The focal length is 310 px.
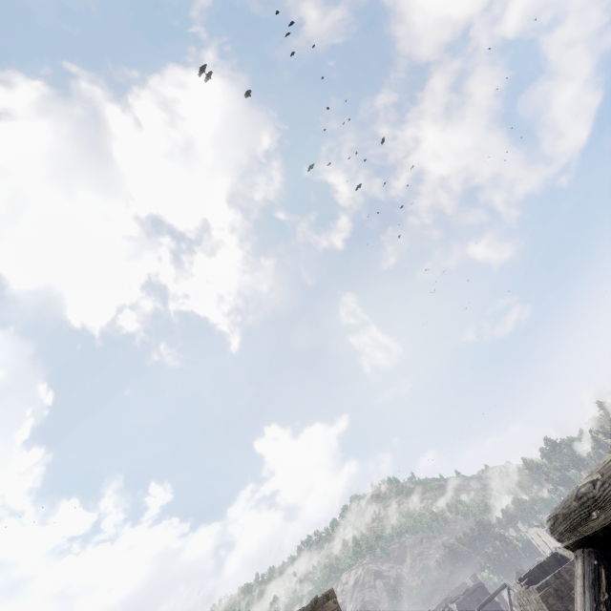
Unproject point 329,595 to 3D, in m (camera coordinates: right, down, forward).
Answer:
(1.37, 16.36, 17.25)

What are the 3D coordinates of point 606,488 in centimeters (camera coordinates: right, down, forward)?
(263, 160, 267)

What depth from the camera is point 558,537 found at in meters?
3.65

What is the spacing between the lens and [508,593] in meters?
37.9

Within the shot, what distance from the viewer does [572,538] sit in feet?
11.2

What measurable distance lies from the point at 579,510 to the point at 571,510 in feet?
0.55

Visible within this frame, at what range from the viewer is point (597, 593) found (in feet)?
9.76

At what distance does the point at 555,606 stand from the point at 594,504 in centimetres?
3072

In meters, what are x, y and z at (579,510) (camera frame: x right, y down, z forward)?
(2.79, 2.09, 3.11)

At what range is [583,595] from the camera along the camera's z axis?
9.94ft

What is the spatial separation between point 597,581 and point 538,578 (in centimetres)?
4159

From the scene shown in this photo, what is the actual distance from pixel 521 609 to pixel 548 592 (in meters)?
4.28

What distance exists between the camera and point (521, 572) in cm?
6341

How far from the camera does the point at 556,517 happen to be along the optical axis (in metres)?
3.58

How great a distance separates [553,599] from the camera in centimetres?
2181

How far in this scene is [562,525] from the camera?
346 centimetres

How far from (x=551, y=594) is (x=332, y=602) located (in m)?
17.5

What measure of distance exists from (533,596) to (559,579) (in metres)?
2.51
